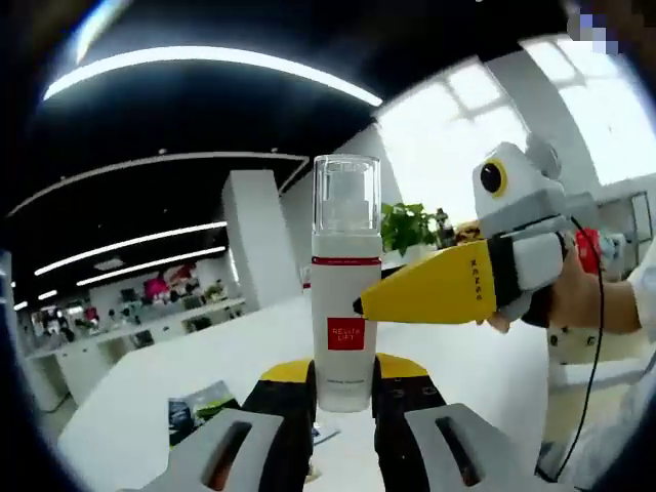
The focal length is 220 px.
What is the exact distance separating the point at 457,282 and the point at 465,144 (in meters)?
2.444

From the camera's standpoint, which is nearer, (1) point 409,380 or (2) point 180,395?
(1) point 409,380

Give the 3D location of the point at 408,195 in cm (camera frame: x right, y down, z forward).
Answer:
(81.9, -73.2, 235.7)

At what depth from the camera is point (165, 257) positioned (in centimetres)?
381.9

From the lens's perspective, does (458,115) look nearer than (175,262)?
Yes

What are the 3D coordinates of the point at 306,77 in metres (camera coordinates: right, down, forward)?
(-0.274, -1.602, 1.412)

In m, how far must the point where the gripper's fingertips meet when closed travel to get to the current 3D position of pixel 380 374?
0.046

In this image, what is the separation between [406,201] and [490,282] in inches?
99.71

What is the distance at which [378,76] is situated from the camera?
1812 mm

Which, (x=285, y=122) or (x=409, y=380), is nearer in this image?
(x=409, y=380)

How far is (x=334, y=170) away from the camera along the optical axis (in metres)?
0.078

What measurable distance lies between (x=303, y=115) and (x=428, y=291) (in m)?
2.873

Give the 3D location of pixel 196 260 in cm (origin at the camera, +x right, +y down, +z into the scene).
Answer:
(-331.3, 5.8, 430.8)

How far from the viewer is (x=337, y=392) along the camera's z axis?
0.087 meters

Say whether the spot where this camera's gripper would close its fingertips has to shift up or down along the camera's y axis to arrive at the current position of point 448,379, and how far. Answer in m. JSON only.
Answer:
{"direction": "down", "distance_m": 0.085}

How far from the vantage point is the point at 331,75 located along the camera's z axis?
145.6 centimetres

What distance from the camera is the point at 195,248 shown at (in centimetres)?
430.8

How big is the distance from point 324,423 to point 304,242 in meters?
3.658

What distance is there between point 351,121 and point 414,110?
94.4cm

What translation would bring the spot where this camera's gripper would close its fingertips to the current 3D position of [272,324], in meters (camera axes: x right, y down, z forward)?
(-0.217, 0.170, 0.555)

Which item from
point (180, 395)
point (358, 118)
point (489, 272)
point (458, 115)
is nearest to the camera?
point (489, 272)

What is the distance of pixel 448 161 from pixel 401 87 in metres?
1.200

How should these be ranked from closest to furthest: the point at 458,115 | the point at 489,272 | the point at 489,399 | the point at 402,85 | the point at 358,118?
the point at 489,272 → the point at 489,399 → the point at 458,115 → the point at 402,85 → the point at 358,118

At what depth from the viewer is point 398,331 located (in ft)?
1.249

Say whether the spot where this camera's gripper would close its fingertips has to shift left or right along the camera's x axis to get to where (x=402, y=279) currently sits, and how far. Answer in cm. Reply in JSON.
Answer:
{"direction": "right", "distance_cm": 2.4}

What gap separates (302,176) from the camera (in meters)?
3.602

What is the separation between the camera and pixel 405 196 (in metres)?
2.388
